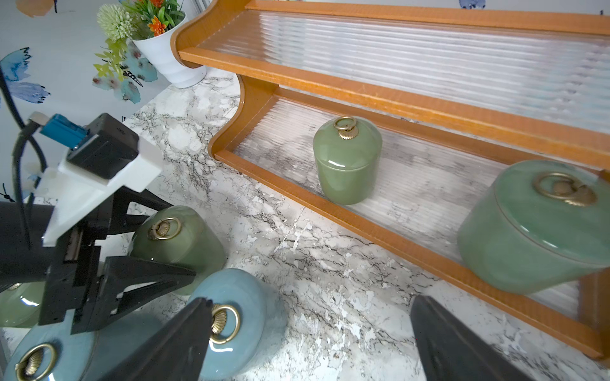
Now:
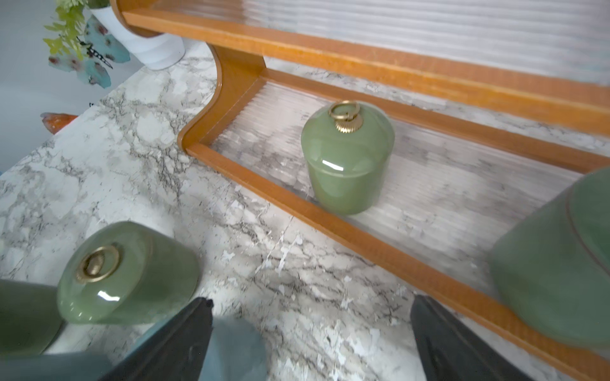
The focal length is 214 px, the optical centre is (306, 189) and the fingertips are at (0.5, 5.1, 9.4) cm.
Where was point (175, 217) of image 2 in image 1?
[206, 210]
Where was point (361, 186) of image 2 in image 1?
[358, 180]
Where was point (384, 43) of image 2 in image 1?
[372, 79]
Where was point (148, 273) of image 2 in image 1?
[196, 244]
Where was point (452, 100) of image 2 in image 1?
[412, 118]
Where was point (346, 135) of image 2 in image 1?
[346, 141]
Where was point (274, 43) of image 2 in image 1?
[297, 79]
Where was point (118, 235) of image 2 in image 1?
[177, 212]
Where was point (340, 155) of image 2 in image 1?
[342, 156]
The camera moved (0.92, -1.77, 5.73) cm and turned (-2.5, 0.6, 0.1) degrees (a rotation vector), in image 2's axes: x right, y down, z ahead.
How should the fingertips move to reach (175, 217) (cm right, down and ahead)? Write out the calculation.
Same point in image 1: (206, 210)
Lens distortion: small
Corrected for the turn = (206, 210) rotated by (2.5, -0.6, -0.1) degrees = (204, 201)
Shift in x = 204 - 175 = 29 px
Pixels from centre = 204 - 306 = -102 px
Depth = (focal length * move right - pixels from centre * move ahead) / shift = (214 * 0.92 - (-102) * 5.73) / 29 = (196.88 - (-584.46)) / 29 = 781.34 / 29 = 26.9 cm
Right of the camera ~ -16.5 cm
Down from the camera ~ 3.3 cm
Offset = (right, down, depth) - fingertips = (-16.5, 3.3, 26.9) - (0.5, 5.1, 9.4) = (-17.0, -1.8, 17.5) cm
Between the fingers? no
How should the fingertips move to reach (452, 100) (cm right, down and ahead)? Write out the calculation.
Same point in image 1: (412, 118)
Lens distortion: small
Corrected for the turn = (412, 118) rotated by (2.5, -0.6, -0.1) degrees = (411, 108)
Shift in x = 411 - 452 = -41 px
Pixels from centre = 411 - 306 = 105 px
Depth = (focal length * move right - pixels from centre * move ahead) / shift = (214 * 0.92 - 105 * 5.73) / (-41) = (196.88 - 601.65) / (-41) = -404.77 / (-41) = 9.9 cm
Right of the camera ~ 6.8 cm
Down from the camera ~ -3.8 cm
Offset = (right, down, depth) - fingertips = (6.8, -3.8, 9.9) - (0.5, 5.1, 9.4) = (6.3, -8.9, 0.5) cm
Between the fingers? no
